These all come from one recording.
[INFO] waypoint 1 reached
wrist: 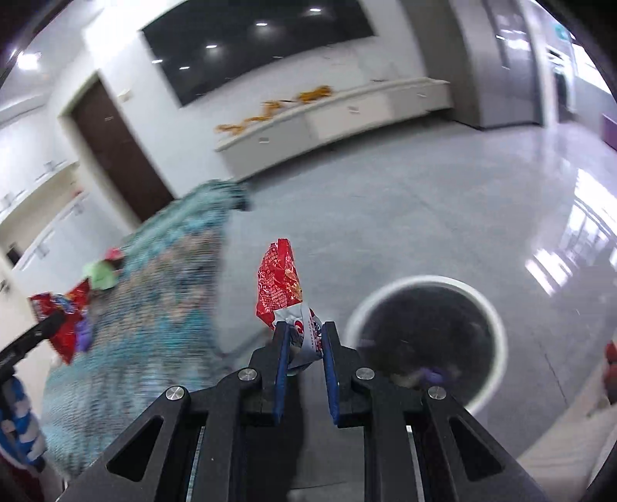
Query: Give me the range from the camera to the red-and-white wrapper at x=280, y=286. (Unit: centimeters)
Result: 14.8 cm
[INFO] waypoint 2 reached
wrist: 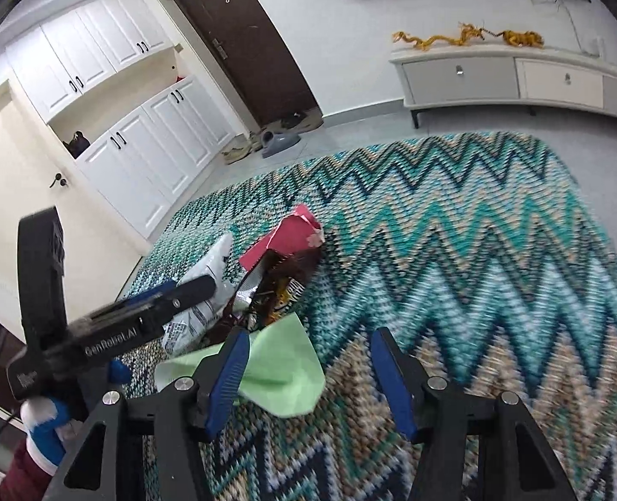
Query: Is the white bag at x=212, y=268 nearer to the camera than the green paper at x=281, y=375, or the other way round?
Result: the green paper
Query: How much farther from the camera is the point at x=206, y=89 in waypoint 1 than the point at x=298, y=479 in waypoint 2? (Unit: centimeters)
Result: 110.4 cm
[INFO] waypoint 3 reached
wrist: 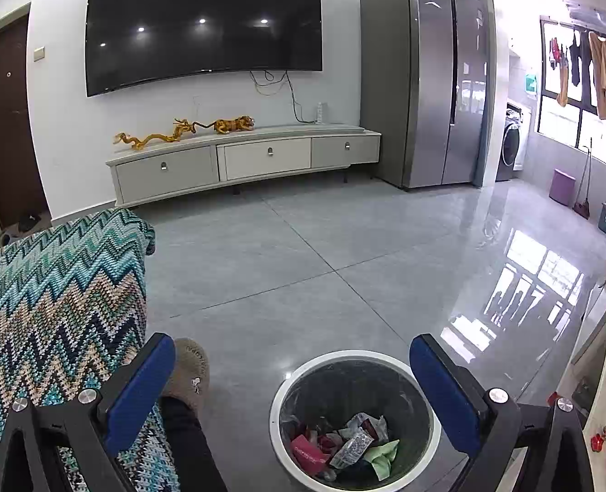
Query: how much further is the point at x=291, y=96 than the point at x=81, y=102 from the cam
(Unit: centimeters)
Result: 64.9 cm
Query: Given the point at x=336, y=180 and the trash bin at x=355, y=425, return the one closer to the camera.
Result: the trash bin at x=355, y=425
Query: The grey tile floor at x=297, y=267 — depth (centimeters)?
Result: 110.5 cm
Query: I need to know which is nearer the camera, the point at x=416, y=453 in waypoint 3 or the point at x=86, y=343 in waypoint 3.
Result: the point at x=86, y=343 in waypoint 3
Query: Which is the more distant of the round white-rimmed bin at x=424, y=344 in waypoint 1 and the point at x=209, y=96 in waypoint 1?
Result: the point at x=209, y=96 in waypoint 1
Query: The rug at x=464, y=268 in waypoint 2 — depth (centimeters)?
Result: 14.4 cm
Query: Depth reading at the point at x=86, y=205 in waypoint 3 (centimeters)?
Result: 146.6 cm
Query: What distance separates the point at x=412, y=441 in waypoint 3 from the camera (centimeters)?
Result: 35.1 cm
